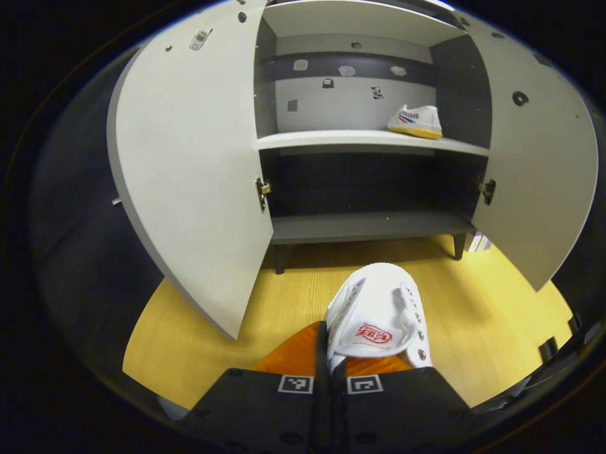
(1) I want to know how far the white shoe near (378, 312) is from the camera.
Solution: 117mm
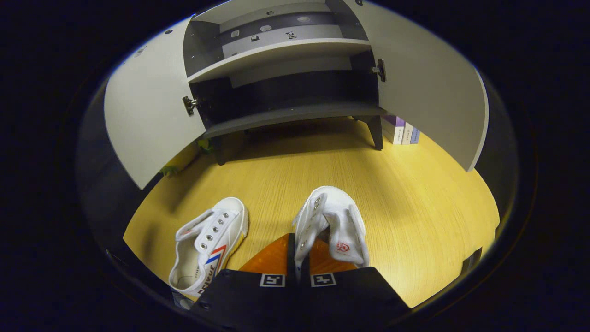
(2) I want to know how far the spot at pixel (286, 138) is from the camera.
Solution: 477mm
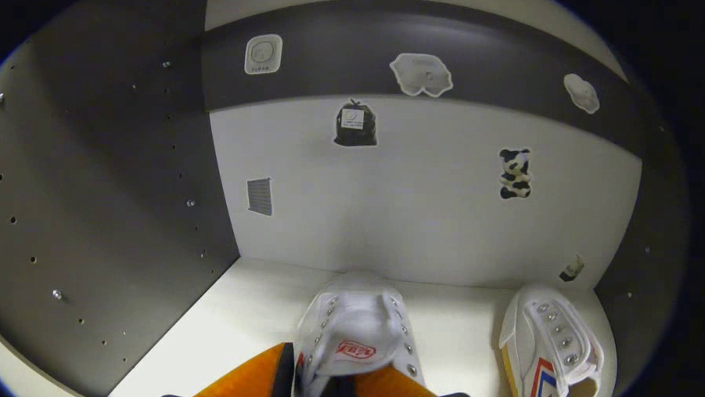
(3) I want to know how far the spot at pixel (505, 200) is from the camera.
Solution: 191mm
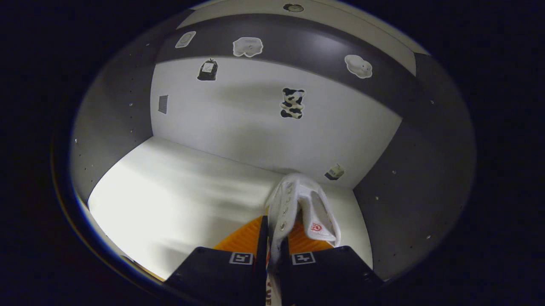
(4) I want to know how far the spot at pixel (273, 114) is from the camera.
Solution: 191mm
